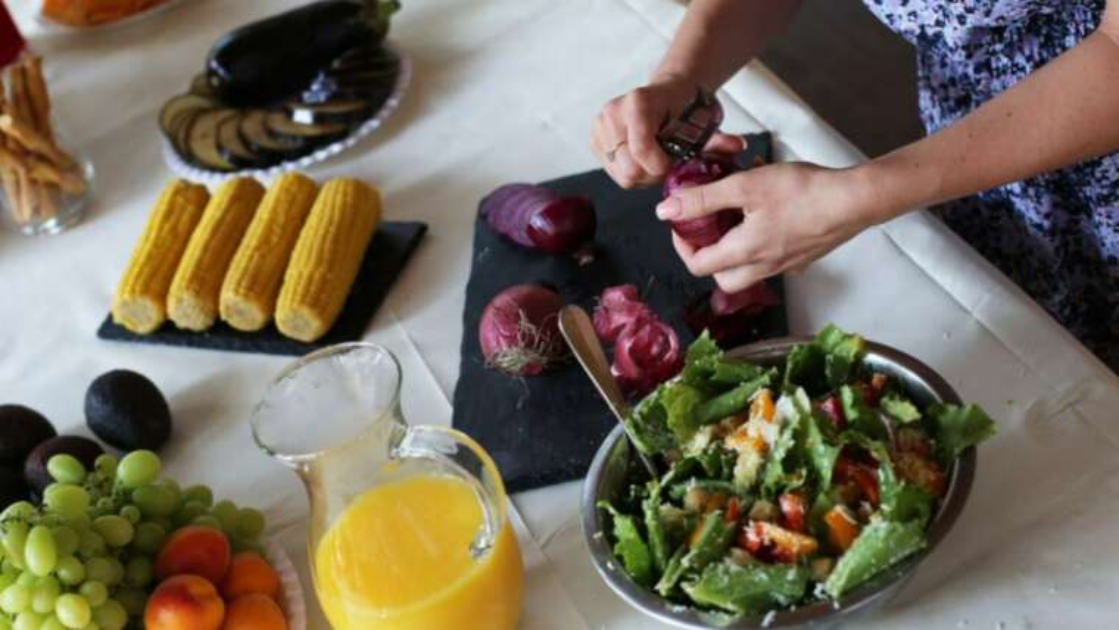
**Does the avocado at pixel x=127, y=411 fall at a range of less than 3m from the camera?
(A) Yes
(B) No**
A

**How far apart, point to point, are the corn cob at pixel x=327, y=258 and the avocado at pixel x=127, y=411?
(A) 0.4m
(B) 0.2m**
B

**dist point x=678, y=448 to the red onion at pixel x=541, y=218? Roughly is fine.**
0.3m

